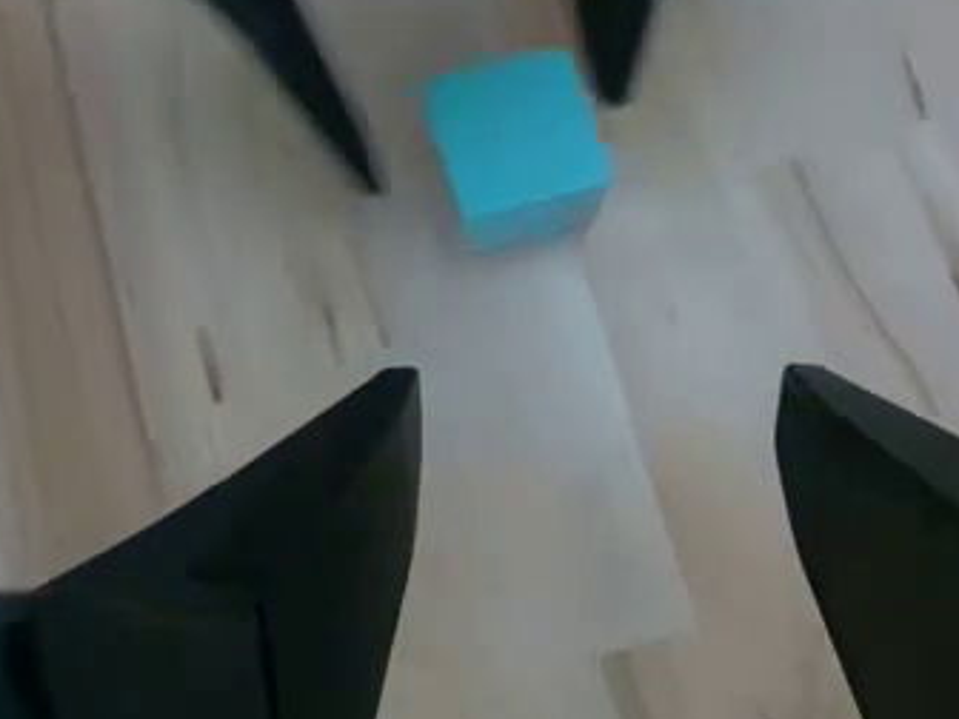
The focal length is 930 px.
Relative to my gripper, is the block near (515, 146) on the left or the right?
Left.
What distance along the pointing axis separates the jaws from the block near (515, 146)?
76 mm.
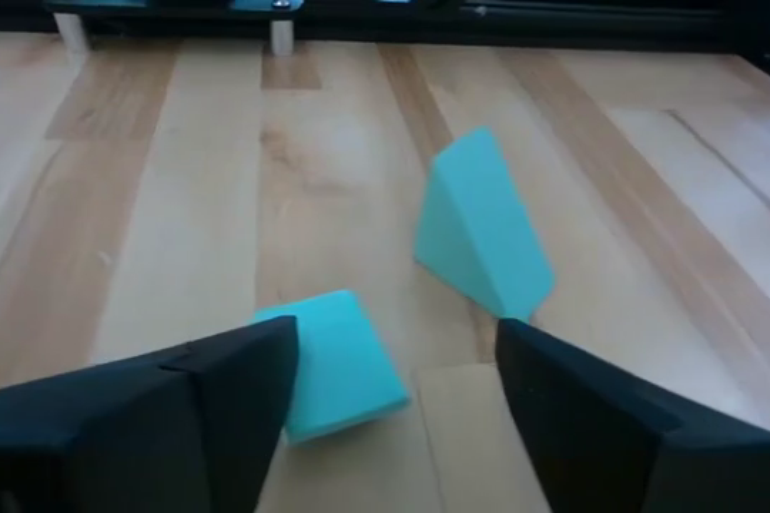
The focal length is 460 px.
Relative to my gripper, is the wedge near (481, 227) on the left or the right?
Right.
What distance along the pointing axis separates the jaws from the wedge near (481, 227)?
38 mm.
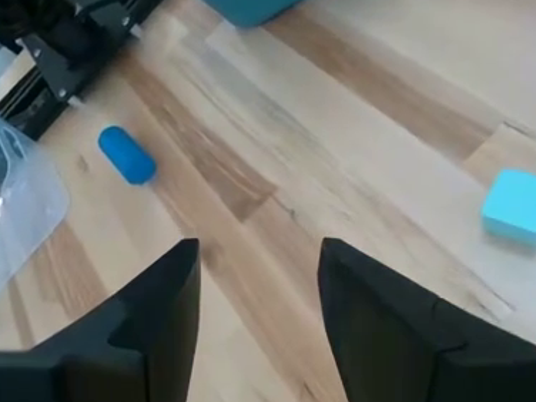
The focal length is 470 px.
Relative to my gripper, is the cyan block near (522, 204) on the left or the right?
Right.
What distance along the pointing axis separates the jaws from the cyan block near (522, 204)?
125 mm.
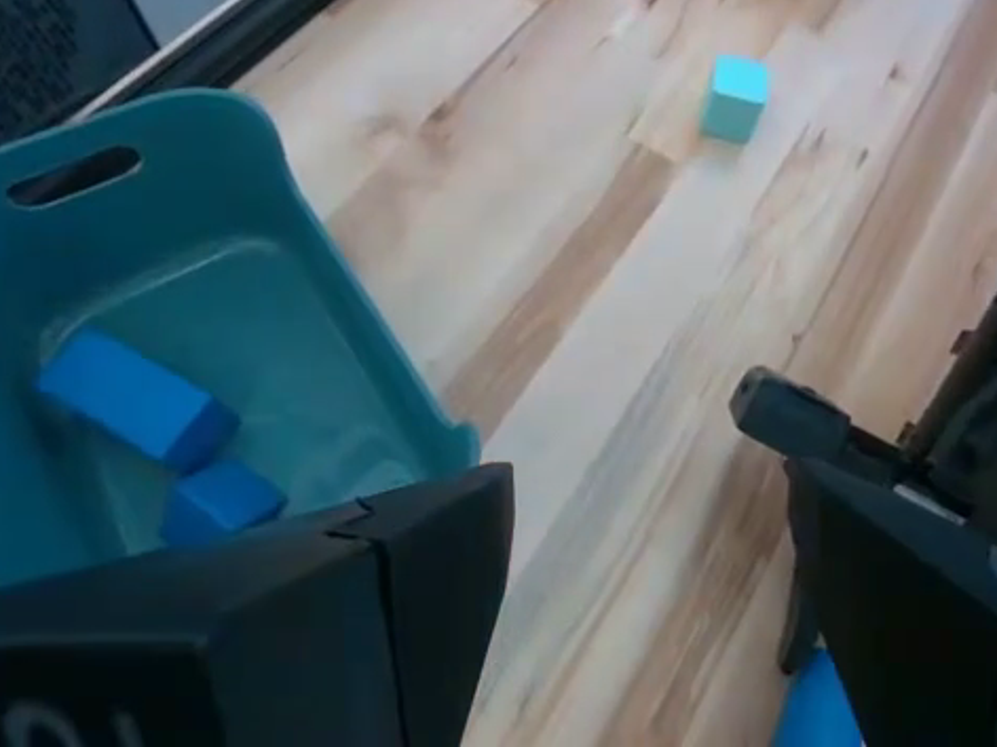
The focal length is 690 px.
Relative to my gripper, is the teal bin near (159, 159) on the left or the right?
Left.
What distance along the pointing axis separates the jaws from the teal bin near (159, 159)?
187 mm.
